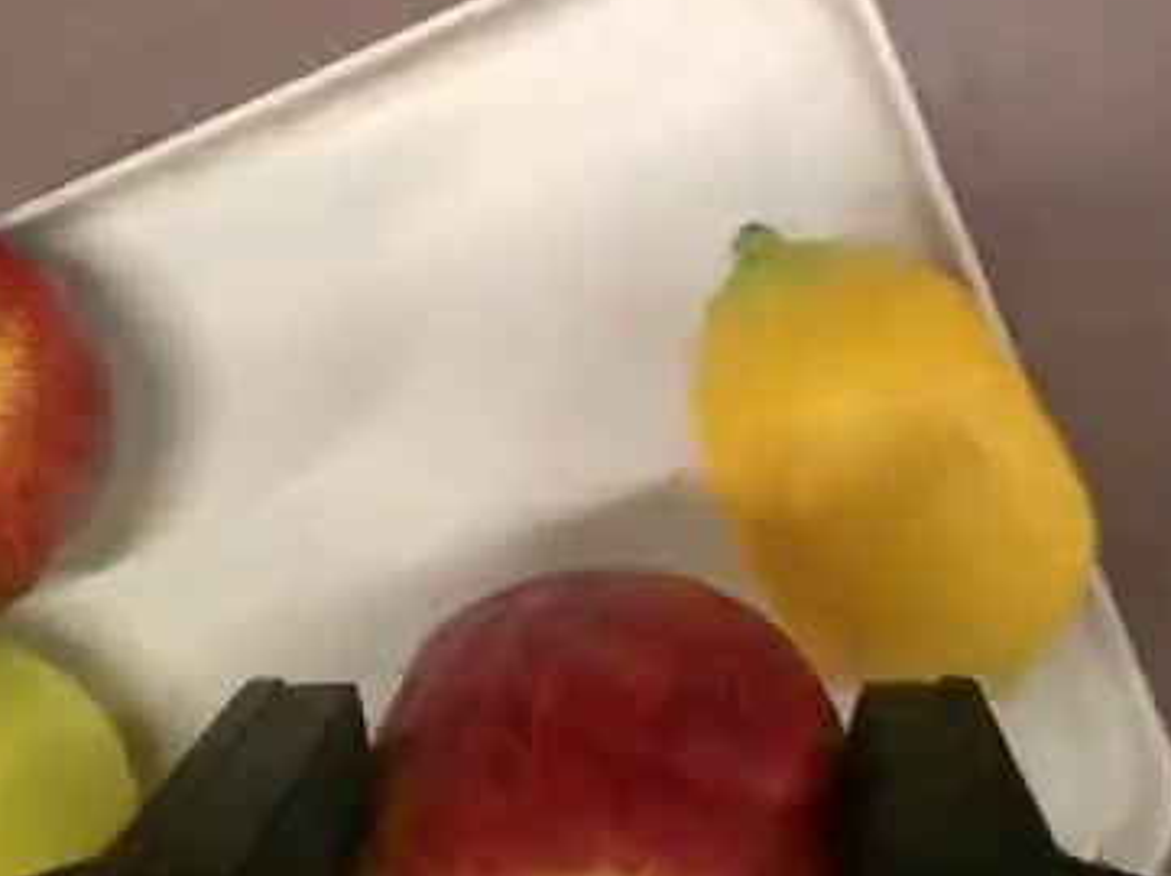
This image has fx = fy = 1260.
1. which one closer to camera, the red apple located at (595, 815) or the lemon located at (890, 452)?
The red apple.
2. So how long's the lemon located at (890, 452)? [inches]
3.6 inches.
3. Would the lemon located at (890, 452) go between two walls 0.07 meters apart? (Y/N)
Y.
